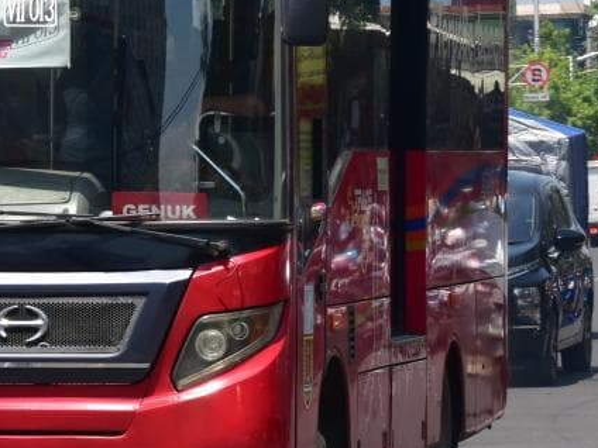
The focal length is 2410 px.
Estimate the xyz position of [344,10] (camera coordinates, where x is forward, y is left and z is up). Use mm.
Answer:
(11270, -214, 997)

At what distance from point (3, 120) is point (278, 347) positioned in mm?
1483

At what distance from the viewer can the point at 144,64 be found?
391 inches

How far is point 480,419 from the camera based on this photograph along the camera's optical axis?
1458 cm

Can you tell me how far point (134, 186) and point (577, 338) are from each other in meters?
15.2

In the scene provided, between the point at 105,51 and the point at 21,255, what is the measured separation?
915 millimetres

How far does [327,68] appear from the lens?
10.7m

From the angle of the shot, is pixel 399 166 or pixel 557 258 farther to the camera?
pixel 557 258

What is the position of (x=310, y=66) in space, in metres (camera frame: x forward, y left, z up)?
(10.31, -0.05, 0.67)

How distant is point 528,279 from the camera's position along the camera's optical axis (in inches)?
902

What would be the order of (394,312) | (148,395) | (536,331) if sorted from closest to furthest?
(148,395) → (394,312) → (536,331)

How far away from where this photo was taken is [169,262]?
32.1 ft

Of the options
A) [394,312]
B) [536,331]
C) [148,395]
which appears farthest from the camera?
[536,331]

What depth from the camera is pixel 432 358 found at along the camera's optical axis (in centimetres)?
1302

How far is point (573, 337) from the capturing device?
79.9 feet

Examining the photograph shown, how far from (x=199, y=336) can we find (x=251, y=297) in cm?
26

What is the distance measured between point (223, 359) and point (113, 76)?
126cm

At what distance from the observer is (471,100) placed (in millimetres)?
14239

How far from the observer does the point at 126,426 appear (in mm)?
9712

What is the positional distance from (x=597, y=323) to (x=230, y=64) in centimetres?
2490

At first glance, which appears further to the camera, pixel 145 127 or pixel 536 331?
pixel 536 331

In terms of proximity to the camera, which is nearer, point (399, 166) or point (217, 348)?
point (217, 348)

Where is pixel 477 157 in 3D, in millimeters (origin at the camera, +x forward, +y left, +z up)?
(14308, -1053, 396)
